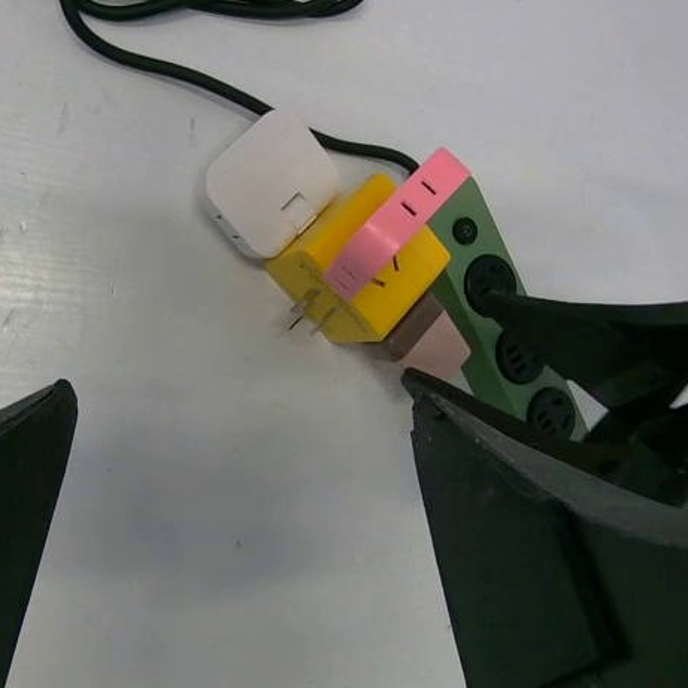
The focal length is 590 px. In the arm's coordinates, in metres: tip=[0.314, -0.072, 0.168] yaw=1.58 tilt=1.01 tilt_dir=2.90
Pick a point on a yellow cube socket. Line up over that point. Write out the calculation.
Yellow cube socket: pixel (373, 314)
Going straight down, the gripper lands at: (143, 391)
Gap right in the image ≈ 0.096 m
Gap up in the image ≈ 0.037 m
Image right, in the arm's axes = (cos(yaw), sin(yaw)) = (cos(1.58), sin(1.58)) = (-0.009, 1.000)
Image up, in the arm's axes = (-sin(yaw), cos(yaw)) = (-1.000, -0.009)
Move = gap right × image right + gap up × image up = 0.096 × (-0.009, 1.000) + 0.037 × (-1.000, -0.009) = (-0.038, 0.096) m
Goal = tip + move = (0.314, -0.072) + (-0.038, 0.096) = (0.276, 0.024) m
Distance to move = √((-0.038)² + 0.096²) = 0.103 m
Lined up already (within 0.02 m)? 0.103 ≥ 0.02, so no
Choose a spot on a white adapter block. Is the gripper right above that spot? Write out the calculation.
White adapter block: pixel (273, 179)
Going straight down, the gripper lands at: (143, 391)
Gap right in the image ≈ 0.056 m
Gap up in the image ≈ 0.105 m
Image right, in the arm's axes = (cos(yaw), sin(yaw)) = (cos(1.58), sin(1.58)) = (-0.009, 1.000)
Image up, in the arm's axes = (-sin(yaw), cos(yaw)) = (-1.000, -0.009)
Move = gap right × image right + gap up × image up = 0.056 × (-0.009, 1.000) + 0.105 × (-1.000, -0.009) = (-0.106, 0.055) m
Goal = tip + move = (0.314, -0.072) + (-0.106, 0.055) = (0.208, -0.017) m
Distance to move = √((-0.106)² + 0.055²) = 0.119 m
Lined up (within 0.02 m)? 0.119 ≥ 0.02, so no
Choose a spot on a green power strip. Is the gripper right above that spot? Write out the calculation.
Green power strip: pixel (509, 378)
Going straight down, the gripper lands at: (143, 391)
Gap right in the image ≈ 0.205 m
Gap up in the image ≈ 0.008 m
Image right, in the arm's axes = (cos(yaw), sin(yaw)) = (cos(1.58), sin(1.58)) = (-0.009, 1.000)
Image up, in the arm's axes = (-sin(yaw), cos(yaw)) = (-1.000, -0.009)
Move = gap right × image right + gap up × image up = 0.205 × (-0.009, 1.000) + 0.008 × (-1.000, -0.009) = (-0.010, 0.205) m
Goal = tip + move = (0.314, -0.072) + (-0.010, 0.205) = (0.304, 0.133) m
Distance to move = √((-0.010)² + 0.205²) = 0.205 m
Lined up (within 0.02 m)? 0.205 ≥ 0.02, so no
